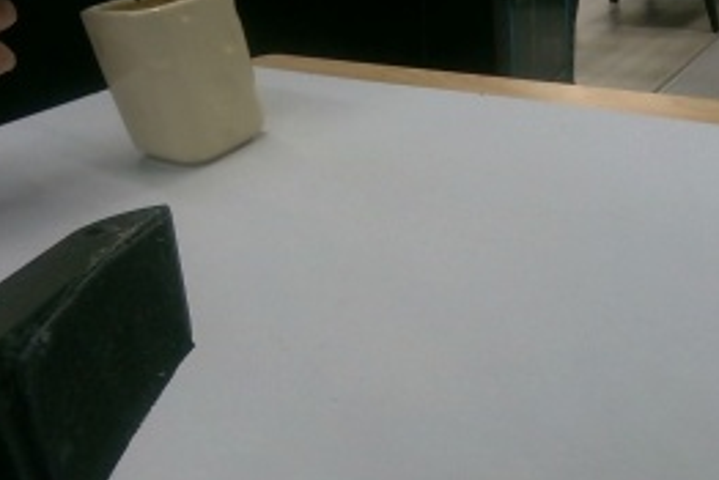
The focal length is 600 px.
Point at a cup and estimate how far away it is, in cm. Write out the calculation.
Position in the image: (168, 39)
Endpoints: (112, 94), (247, 55)
Apparent span = sqrt((247 - 112)^2 + (94 - 55)^2) = 141 px
Real span ≈ 9.7 cm
Distance from the camera = focal length * real span / apparent span = 600 * 9.7 / 141 = 41.3 cm
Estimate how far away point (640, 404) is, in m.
0.20
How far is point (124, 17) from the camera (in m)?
0.37
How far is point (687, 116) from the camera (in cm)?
45.7
